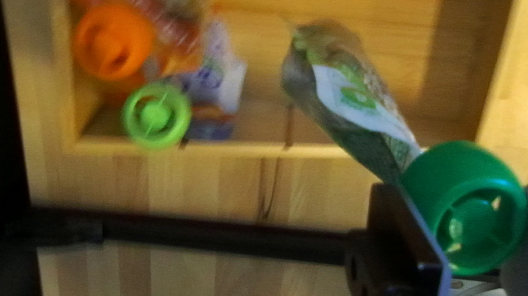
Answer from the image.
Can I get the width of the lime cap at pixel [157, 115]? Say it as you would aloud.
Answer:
Three centimetres.
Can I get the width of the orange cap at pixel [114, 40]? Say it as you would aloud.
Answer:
Three centimetres.
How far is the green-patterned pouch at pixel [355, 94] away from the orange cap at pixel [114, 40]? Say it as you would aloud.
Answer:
Twelve centimetres.
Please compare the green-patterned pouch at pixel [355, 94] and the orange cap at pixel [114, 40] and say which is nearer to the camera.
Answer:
The green-patterned pouch.
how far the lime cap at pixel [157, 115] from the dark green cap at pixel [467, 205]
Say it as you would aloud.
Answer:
Seventeen centimetres.
